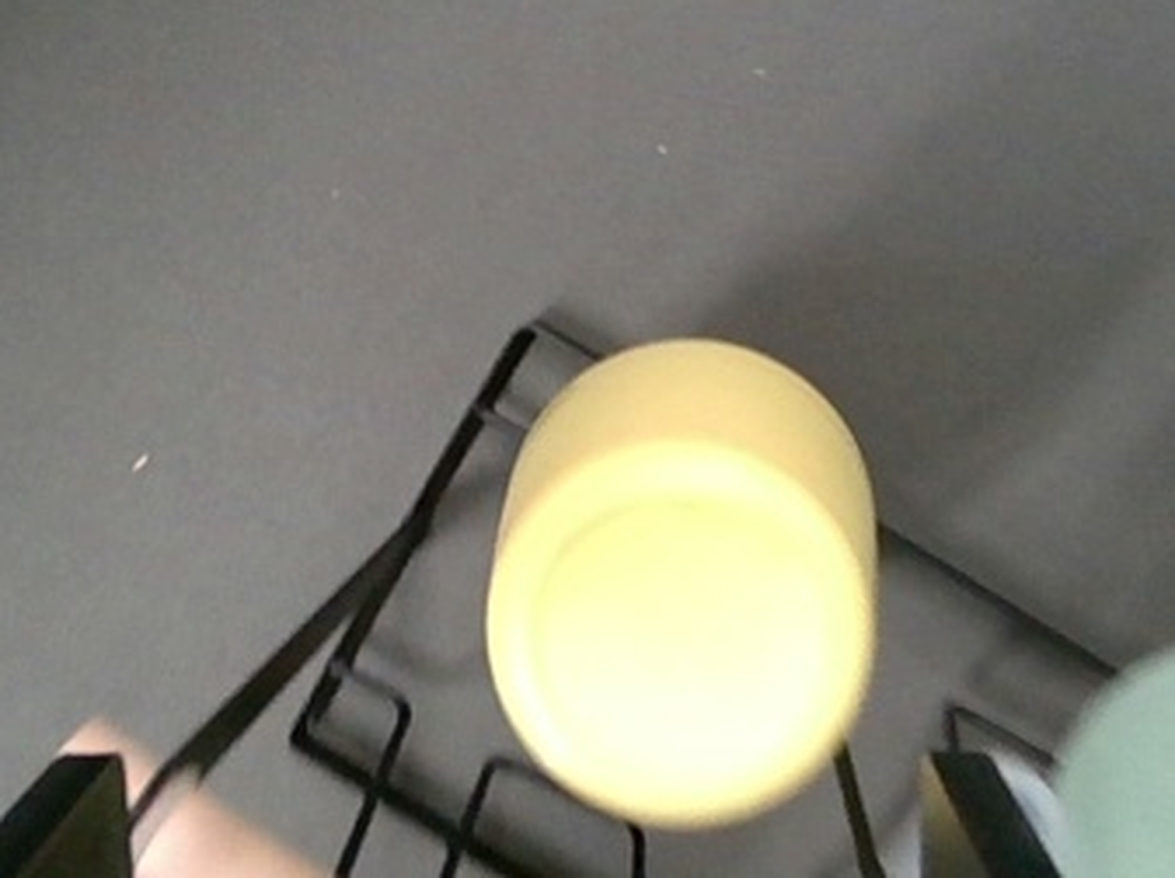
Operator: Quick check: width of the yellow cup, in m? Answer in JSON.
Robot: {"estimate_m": 0.057}
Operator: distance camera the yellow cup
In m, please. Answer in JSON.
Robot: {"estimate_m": 0.194}
